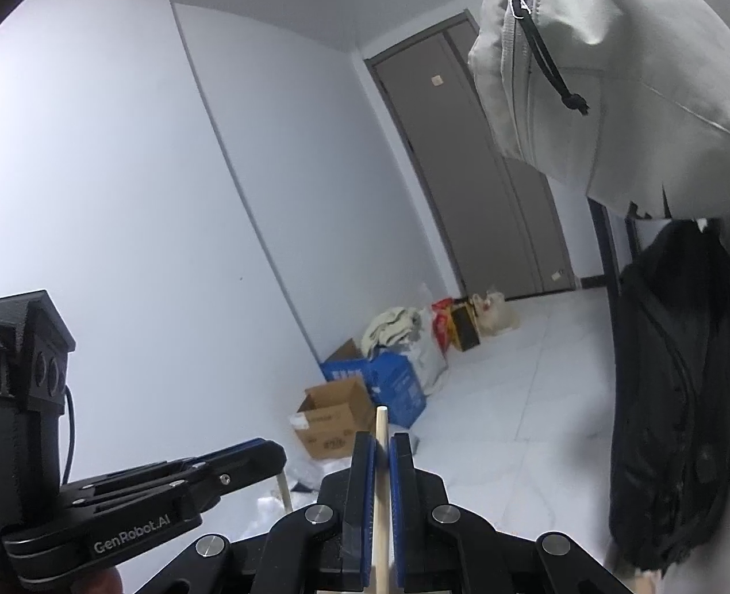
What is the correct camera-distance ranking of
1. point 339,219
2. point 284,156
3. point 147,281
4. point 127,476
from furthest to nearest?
point 339,219 > point 284,156 > point 147,281 > point 127,476

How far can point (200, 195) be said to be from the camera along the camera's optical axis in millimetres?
1187

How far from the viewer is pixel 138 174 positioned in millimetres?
998

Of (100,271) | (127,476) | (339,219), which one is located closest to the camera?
(127,476)

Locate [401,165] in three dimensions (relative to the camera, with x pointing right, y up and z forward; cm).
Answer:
(25.0, 95.3, 242.4)

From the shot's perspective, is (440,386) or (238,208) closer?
(238,208)

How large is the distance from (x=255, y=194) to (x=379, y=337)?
808mm

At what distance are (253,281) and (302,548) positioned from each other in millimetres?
1317

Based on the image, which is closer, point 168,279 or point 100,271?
point 100,271

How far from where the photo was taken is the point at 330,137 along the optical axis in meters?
1.882

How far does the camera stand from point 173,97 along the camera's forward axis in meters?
1.128

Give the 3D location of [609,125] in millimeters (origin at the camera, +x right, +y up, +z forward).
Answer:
(151, 118, 168)

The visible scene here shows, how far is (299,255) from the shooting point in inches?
60.07

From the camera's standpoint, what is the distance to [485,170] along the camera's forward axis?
85.37 inches

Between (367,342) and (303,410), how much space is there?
453 mm

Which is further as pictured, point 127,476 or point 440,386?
point 440,386

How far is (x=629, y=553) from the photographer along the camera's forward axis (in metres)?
0.281

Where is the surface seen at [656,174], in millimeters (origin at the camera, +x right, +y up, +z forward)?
(194, 94, 171)

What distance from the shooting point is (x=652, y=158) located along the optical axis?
0.538ft

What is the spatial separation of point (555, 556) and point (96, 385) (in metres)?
1.105

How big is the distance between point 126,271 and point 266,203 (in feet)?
2.218

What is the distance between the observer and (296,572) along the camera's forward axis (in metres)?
0.054

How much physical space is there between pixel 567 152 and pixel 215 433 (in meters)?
1.177
